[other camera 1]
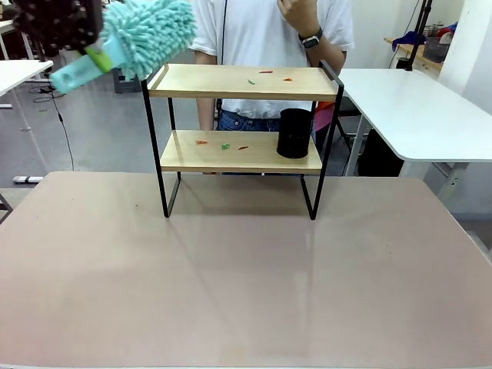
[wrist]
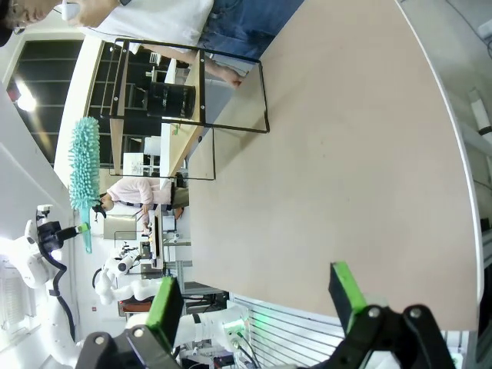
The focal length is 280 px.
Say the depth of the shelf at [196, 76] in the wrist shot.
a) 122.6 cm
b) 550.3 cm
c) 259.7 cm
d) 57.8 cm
d) 57.8 cm
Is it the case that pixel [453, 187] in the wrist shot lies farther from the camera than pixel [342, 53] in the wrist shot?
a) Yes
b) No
b) No
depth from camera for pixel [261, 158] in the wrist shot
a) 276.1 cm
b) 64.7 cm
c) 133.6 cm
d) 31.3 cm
b) 64.7 cm
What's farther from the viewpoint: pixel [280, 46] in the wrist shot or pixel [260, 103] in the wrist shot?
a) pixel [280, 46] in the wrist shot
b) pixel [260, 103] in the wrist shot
b) pixel [260, 103] in the wrist shot
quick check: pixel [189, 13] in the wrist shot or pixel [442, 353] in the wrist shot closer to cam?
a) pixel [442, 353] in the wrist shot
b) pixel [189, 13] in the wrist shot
a) pixel [442, 353] in the wrist shot
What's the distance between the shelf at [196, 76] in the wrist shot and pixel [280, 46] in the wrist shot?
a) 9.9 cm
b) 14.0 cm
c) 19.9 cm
c) 19.9 cm
